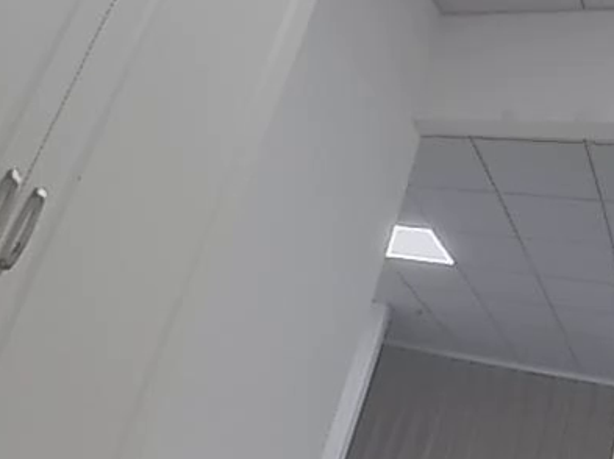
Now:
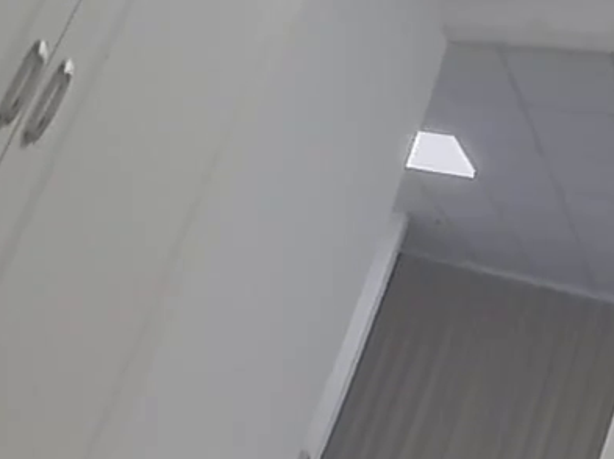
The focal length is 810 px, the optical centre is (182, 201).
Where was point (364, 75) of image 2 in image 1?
[337, 179]
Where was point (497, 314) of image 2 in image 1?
[483, 400]
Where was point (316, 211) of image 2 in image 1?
[295, 311]
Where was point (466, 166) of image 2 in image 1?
[444, 255]
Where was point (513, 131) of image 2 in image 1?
[489, 220]
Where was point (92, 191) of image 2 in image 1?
[69, 312]
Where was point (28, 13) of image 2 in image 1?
[1, 140]
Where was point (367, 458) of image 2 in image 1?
out of view
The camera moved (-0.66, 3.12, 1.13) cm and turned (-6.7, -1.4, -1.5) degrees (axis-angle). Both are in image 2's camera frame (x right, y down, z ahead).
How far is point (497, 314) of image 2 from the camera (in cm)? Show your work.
Same point in image 1: (483, 400)
Lens distortion: too large to triangulate
Estimated depth ≈ 708.7 cm
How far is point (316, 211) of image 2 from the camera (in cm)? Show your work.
Same point in image 1: (295, 311)
Lens distortion: small
With the camera's turn undone = (295, 311) rotated by (6.7, 1.4, 1.5) degrees = (312, 219)
Disparity in y = 219 - 211 = 8 px, too small to triangulate
Estimated depth ≈ 250.0 cm
